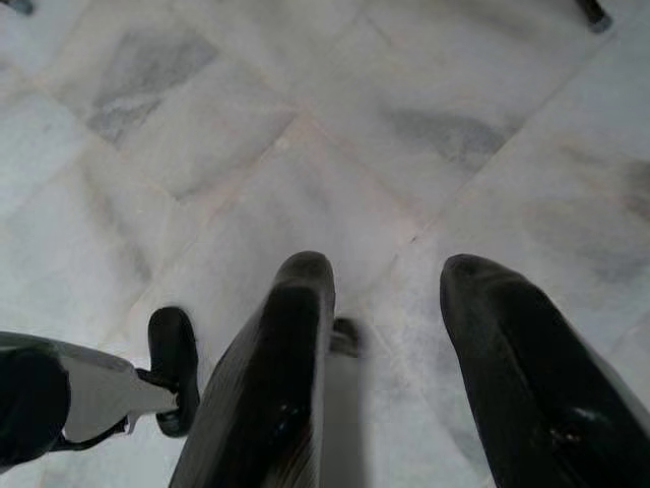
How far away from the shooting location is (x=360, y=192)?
0.652 m

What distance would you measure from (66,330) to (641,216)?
3.030ft

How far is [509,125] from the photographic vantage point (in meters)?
0.648

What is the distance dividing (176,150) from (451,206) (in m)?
0.462

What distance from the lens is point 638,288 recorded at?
606 mm

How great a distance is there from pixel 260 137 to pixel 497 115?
1.264 feet

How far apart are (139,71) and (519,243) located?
70.0 cm

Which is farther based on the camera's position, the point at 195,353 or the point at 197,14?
the point at 197,14

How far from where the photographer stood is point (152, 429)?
24.41 inches

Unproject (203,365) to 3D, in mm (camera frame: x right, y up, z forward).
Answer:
(-190, -199, 634)

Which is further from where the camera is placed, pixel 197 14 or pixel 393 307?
pixel 197 14

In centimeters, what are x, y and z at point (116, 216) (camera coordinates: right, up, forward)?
(-35.1, 3.6, 68.0)

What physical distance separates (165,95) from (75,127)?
0.170 meters

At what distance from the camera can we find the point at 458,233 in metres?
0.635

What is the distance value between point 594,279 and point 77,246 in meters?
0.827

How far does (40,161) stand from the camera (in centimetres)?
71.0

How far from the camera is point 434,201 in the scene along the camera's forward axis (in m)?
0.643

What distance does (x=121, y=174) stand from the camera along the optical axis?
27.16 inches

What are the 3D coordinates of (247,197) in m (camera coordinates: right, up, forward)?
(-0.127, 0.065, 0.665)

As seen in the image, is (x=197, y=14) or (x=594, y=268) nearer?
(x=594, y=268)

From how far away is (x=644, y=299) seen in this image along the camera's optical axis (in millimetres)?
603
